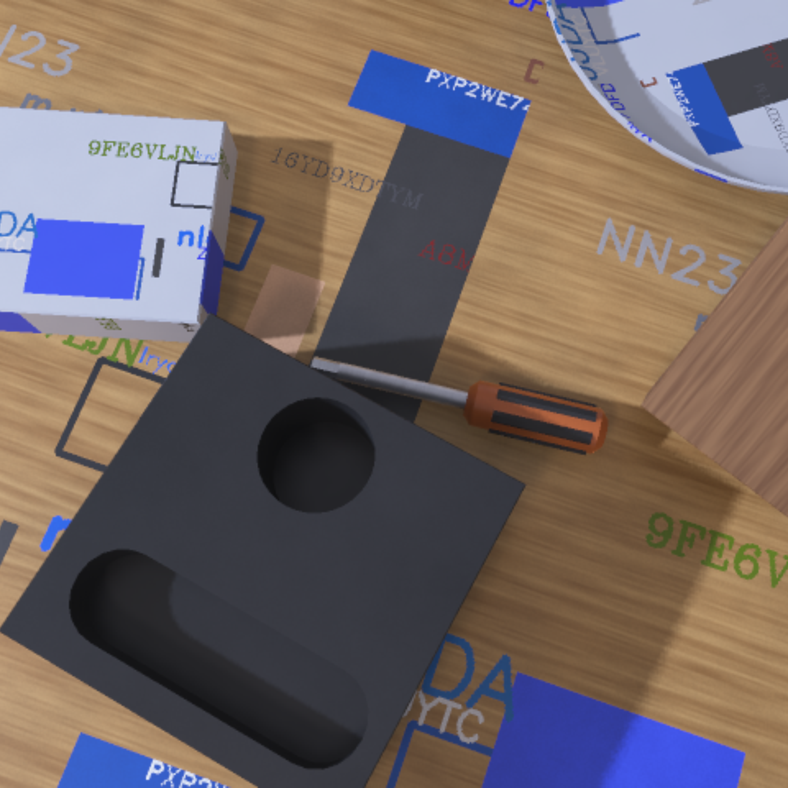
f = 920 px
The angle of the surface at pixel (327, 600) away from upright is 90 degrees.
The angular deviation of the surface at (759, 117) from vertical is 90 degrees.
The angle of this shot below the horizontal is 75 degrees.
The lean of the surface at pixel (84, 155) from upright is 90 degrees.
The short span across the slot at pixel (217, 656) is 1 inch.
